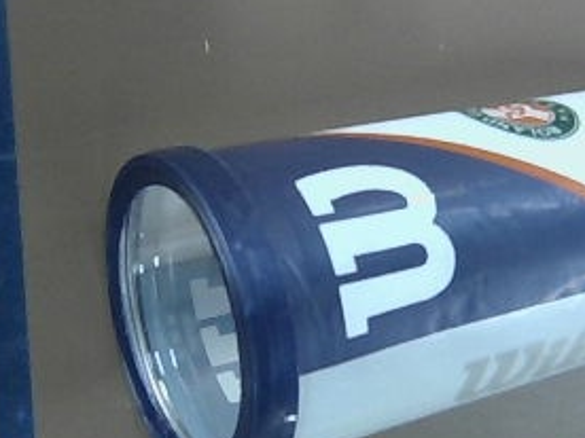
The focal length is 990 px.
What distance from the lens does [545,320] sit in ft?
0.738

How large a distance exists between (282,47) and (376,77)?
3.2 cm

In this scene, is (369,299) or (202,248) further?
(202,248)

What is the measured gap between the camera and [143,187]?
219mm

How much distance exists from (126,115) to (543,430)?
0.181m

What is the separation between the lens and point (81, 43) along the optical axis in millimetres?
242

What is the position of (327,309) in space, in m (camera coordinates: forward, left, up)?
(0.194, -0.007, -0.018)

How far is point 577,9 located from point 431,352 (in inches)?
6.29

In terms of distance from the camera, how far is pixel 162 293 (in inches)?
9.28

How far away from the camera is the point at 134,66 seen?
24.9 cm

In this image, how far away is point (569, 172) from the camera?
9.16 inches

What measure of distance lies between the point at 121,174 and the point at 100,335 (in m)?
0.048

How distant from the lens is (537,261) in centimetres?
22.1

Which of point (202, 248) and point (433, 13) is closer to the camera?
point (202, 248)

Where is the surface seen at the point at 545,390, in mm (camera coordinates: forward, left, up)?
(334, -85, -58)

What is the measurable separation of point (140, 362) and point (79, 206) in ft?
0.138

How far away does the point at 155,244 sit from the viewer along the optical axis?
23.3 cm

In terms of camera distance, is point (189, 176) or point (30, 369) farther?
point (30, 369)

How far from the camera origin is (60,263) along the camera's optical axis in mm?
245

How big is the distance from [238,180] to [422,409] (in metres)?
0.067

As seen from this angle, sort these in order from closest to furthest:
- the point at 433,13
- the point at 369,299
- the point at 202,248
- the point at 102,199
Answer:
1. the point at 369,299
2. the point at 202,248
3. the point at 102,199
4. the point at 433,13

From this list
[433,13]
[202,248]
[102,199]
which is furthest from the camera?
[433,13]

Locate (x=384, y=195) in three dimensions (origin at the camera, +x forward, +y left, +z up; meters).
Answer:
(0.208, -0.019, 0.005)
